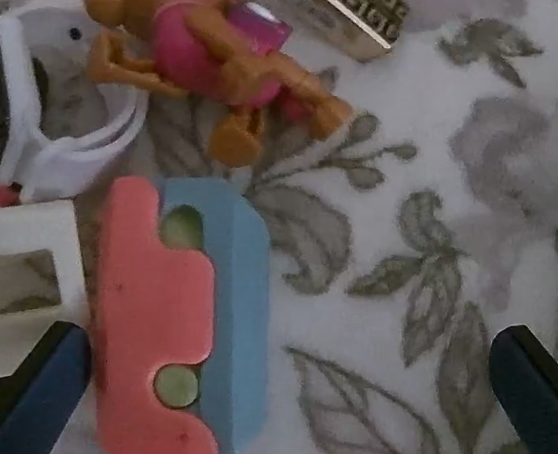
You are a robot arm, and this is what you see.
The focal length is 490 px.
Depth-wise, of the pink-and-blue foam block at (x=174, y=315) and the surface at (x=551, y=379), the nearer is the surface at (x=551, y=379).
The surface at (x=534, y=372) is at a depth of 3.4 inches.
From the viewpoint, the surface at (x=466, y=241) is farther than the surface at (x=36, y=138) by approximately 1.0 inches.
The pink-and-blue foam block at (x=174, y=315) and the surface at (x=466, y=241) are 3.0 inches apart.
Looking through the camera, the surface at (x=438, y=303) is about 4.7 inches away.
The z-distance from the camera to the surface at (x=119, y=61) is 4.1 inches.
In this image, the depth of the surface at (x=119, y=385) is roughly 4.1 inches.
